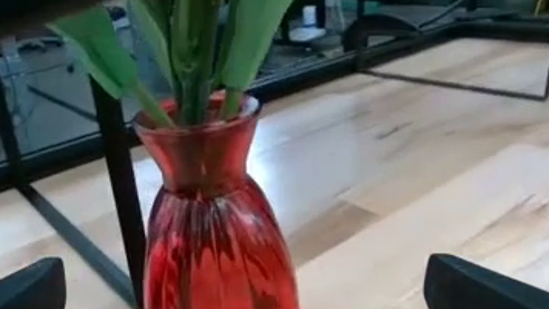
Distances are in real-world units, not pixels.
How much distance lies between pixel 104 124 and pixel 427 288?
0.13m

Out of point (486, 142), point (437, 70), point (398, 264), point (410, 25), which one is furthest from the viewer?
point (410, 25)

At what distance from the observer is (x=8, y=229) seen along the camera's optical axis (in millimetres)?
301

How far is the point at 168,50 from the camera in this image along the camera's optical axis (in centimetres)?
12.6

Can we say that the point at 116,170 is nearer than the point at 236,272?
No

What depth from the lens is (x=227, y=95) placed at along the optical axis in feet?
0.44

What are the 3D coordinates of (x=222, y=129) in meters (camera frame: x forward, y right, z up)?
(0.136, -0.014, 0.007)

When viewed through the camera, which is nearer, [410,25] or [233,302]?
[233,302]

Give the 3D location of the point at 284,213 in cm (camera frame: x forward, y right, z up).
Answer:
(30.7, 0.5, -3.6)

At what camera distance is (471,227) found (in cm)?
28.4

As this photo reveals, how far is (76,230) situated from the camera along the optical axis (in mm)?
298

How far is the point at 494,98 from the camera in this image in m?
0.49

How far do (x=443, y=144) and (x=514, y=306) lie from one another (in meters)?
0.32

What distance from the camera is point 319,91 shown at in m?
0.55

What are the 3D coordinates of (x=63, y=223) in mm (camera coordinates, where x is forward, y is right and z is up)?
(307, -136, -44)

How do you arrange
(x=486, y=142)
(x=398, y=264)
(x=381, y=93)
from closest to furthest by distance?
(x=398, y=264) → (x=486, y=142) → (x=381, y=93)

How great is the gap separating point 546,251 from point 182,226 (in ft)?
0.66

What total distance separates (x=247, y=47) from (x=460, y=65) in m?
0.53

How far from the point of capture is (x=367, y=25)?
68.8 cm

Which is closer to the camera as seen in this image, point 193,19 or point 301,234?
point 193,19

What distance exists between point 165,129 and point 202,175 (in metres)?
0.02

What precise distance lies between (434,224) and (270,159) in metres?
0.14

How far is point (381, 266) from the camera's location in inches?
10.02
